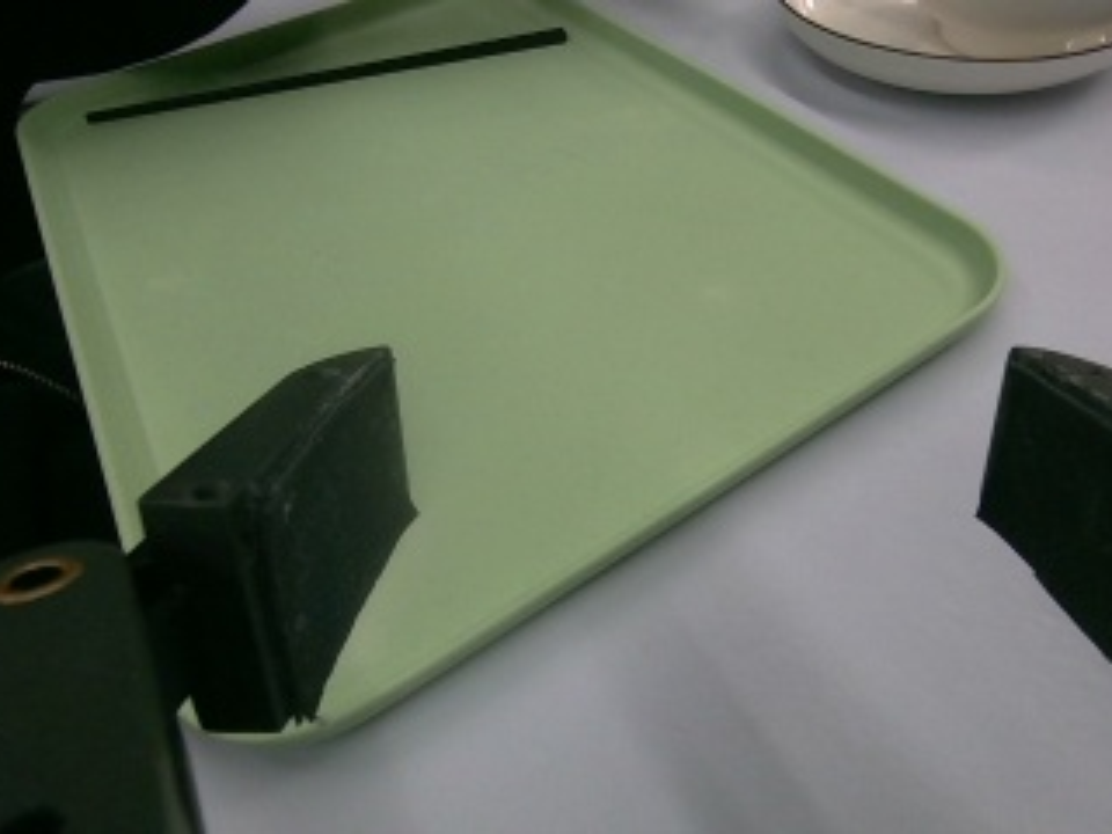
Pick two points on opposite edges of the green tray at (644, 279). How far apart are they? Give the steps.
True size ≈ 27.4 cm
Edges: (110, 473), (718, 82)
Size in pixels = √((718 - 110)² + (473 - 82)²) = 723 px
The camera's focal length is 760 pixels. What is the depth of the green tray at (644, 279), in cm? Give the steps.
Depth = focal length × true size / size in pixels = 760 × 27.4 / 723 = 28.8 cm
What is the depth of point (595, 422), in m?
0.222
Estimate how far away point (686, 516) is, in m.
0.199
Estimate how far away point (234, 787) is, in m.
0.164
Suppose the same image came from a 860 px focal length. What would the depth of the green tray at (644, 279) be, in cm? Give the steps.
Depth = focal length × true size / size in pixels = 860 × 27.4 / 723 = 32.6 cm
